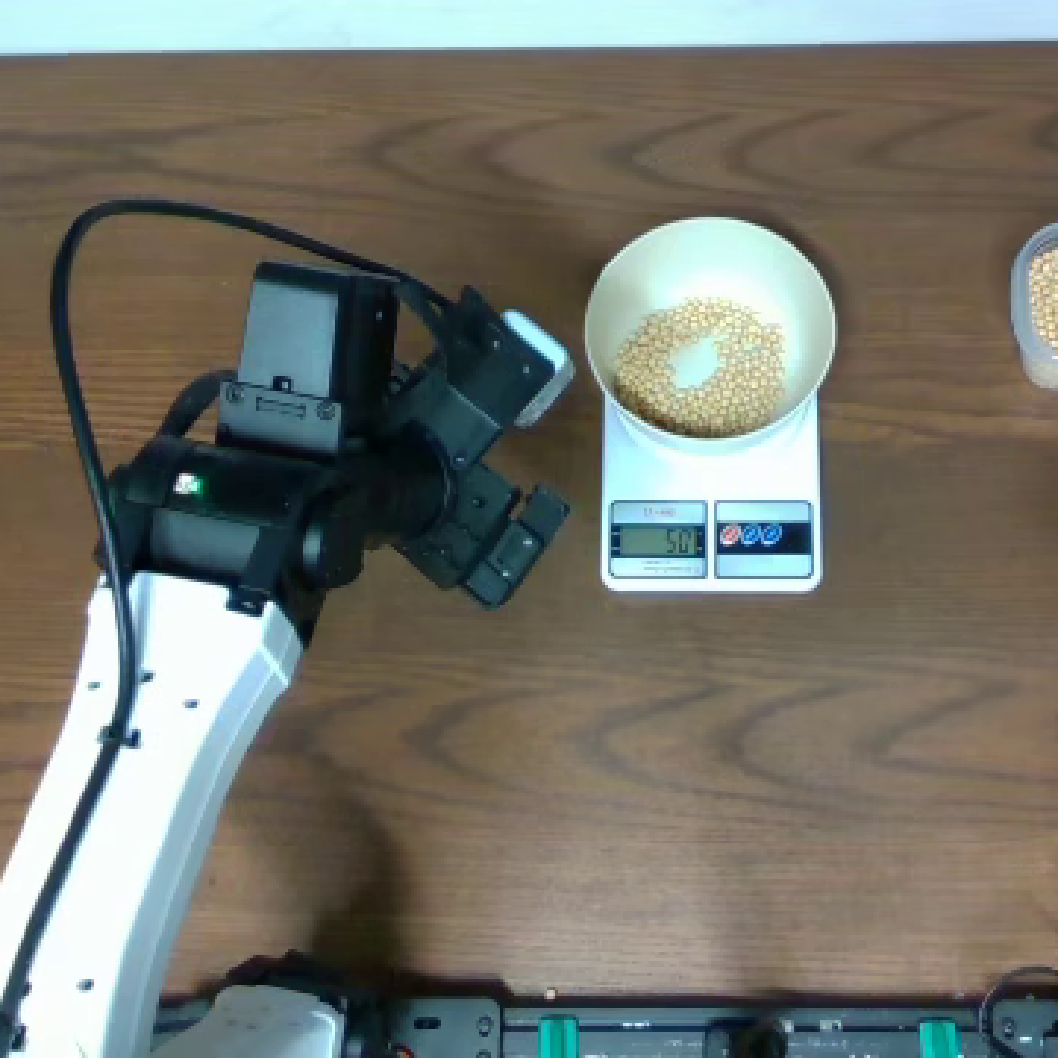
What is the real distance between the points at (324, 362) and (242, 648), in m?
0.12
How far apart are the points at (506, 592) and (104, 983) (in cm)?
29.4
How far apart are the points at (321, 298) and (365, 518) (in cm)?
8.8
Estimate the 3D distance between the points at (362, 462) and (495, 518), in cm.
8.5
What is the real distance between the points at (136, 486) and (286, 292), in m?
0.10
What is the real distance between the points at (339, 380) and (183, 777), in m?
0.18
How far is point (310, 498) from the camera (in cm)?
48.7
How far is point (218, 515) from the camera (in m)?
0.48
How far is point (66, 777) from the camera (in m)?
0.44
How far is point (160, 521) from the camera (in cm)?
47.7
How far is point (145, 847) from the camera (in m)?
0.43
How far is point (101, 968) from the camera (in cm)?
41.1
